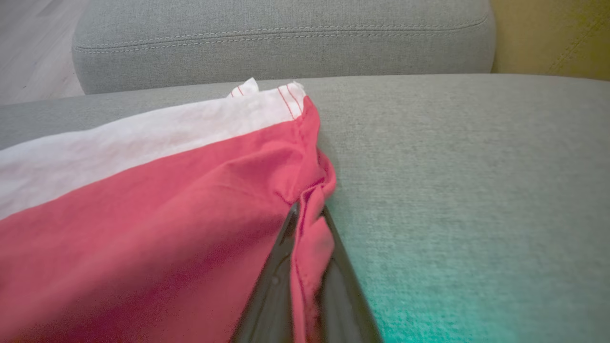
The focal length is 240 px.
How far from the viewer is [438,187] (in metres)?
0.108

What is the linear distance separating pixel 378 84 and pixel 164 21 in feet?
0.863

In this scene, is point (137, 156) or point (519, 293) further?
point (137, 156)

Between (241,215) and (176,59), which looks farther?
(176,59)

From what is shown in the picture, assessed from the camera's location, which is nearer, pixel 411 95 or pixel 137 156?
pixel 137 156

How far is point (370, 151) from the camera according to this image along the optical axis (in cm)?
12.1

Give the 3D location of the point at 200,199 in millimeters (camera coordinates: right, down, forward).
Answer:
(-44, 4, 99)

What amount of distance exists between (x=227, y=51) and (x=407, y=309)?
0.975ft

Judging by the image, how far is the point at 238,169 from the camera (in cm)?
11.2

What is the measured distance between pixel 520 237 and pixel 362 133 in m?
0.084

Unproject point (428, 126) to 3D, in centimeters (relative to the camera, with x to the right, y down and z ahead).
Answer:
(6.8, -3.5, 13.0)

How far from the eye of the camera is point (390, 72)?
27.4 centimetres

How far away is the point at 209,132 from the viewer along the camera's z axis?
13.1 cm

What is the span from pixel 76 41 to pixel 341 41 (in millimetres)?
329

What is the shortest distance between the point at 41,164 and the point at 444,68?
369 millimetres

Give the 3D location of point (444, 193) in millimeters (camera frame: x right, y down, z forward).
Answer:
(63, 1, 106)

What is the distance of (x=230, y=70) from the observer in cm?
27.6

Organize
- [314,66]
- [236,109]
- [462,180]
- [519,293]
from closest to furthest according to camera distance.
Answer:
[519,293] < [462,180] < [236,109] < [314,66]

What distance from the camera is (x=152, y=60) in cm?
27.2

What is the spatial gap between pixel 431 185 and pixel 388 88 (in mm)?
74

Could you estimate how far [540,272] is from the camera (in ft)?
0.287

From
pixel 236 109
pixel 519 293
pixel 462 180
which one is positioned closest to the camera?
pixel 519 293

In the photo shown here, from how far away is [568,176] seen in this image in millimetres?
109
